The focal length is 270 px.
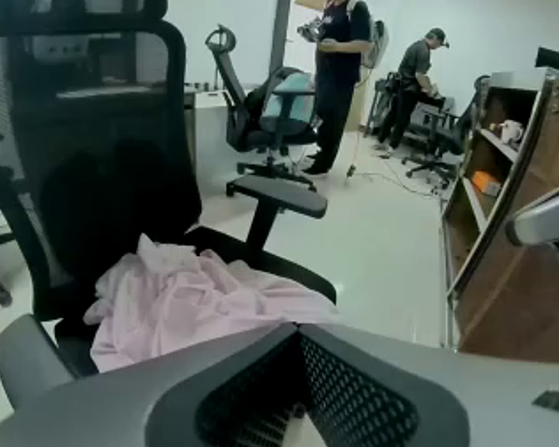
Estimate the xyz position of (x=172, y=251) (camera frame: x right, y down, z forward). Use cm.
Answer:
(-24.3, 6.7, 59.5)

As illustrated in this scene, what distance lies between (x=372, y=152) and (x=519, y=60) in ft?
7.310

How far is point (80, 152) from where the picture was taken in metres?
0.448

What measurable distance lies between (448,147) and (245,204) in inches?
78.76

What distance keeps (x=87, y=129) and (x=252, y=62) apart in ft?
8.759

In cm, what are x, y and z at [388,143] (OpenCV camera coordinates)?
(148.0, -107.1, 334.2)

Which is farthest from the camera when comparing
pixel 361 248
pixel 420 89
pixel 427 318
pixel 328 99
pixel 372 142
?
pixel 372 142

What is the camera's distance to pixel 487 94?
110.7cm

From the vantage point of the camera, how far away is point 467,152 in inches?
52.79

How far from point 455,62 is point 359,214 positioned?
2.762 m

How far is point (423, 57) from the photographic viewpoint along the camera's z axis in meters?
2.259

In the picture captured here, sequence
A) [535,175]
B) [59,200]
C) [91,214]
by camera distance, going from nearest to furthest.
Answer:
[59,200] → [91,214] → [535,175]

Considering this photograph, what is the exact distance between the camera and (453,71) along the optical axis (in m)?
2.734

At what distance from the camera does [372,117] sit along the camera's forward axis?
3.433 meters

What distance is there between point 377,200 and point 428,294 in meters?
0.976

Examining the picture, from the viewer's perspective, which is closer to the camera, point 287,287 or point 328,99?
point 287,287

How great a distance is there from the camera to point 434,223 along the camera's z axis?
184.0 centimetres

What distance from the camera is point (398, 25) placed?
116.07 inches

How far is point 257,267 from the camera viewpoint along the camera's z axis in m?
0.679

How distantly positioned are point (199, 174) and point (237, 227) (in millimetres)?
603

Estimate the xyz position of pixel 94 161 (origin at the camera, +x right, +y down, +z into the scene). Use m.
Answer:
(-0.375, -0.115, 0.477)

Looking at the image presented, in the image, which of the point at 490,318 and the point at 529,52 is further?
the point at 529,52

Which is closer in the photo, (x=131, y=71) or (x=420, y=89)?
(x=131, y=71)
